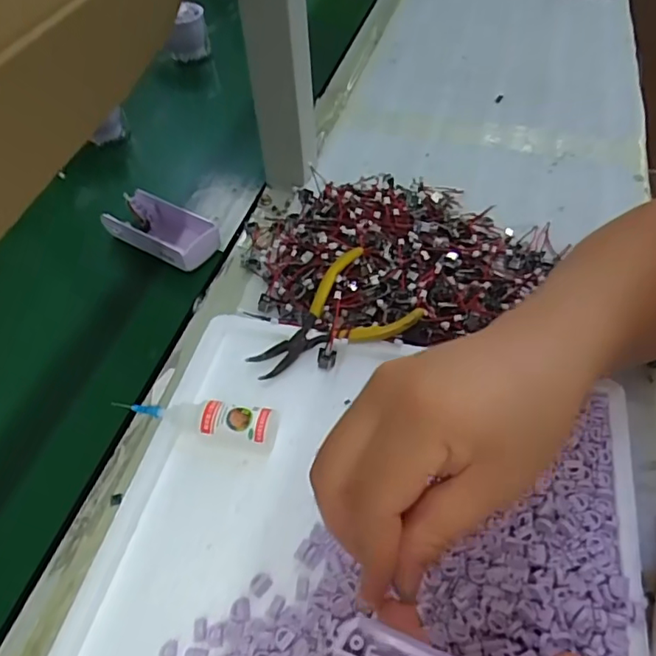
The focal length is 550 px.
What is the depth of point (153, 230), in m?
0.476
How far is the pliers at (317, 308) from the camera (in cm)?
37.6
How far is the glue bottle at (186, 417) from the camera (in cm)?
33.8
